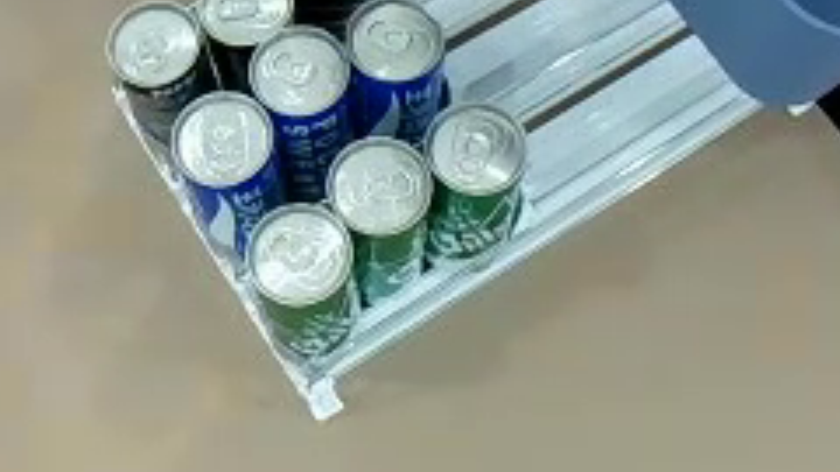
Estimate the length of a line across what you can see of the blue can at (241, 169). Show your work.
Real span ≈ 4.6 cm
Edge pixels: (190, 190), (274, 156)
Apparent span = √((274 − 190)² + (190 − 156)²) = 91 px
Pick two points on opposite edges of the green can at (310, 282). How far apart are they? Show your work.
Real span ≈ 4.8 cm
Edge pixels: (254, 287), (352, 279)
Apparent span = √((352 − 254)² + (287 − 279)²) = 98 px
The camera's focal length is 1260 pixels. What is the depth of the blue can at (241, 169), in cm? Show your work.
Depth = focal length × real span ÷ apparent span = 1260 × 4.6 ÷ 91 = 63.7 cm
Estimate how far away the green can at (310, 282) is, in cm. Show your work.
Depth = focal length × real span ÷ apparent span = 1260 × 4.8 ÷ 98 = 61.7 cm
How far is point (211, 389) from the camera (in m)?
0.73
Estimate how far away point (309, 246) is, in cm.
60.7
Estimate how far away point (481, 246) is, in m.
0.72
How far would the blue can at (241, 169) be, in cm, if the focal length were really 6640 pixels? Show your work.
Depth = focal length × real span ÷ apparent span = 6640 × 4.6 ÷ 91 = 335.6 cm
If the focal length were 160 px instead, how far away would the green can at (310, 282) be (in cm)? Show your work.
Depth = focal length × real span ÷ apparent span = 160 × 4.8 ÷ 98 = 7.8 cm
